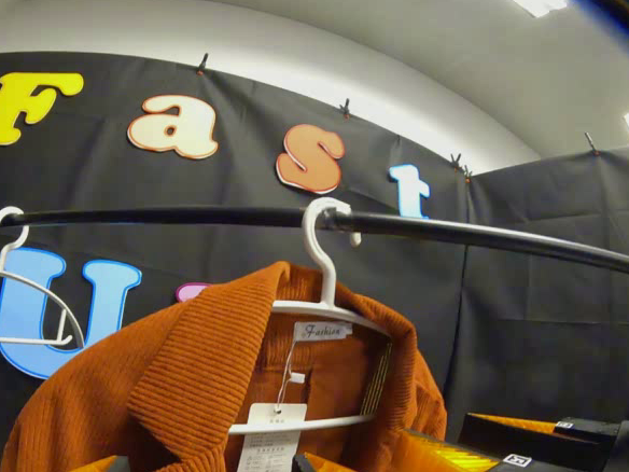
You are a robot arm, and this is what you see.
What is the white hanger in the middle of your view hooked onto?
It is hooked onto the black horizontal rail.

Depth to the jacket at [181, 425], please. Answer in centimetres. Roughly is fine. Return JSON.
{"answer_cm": 13}

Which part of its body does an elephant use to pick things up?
An elephant uses its trunk to pick things up.

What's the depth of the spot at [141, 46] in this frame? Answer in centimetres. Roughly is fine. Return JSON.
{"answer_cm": 121}

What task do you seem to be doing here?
I seem to be handling a garment on a clothes rail, either hanging it up or taking it down.

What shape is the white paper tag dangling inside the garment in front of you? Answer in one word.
Rectangular

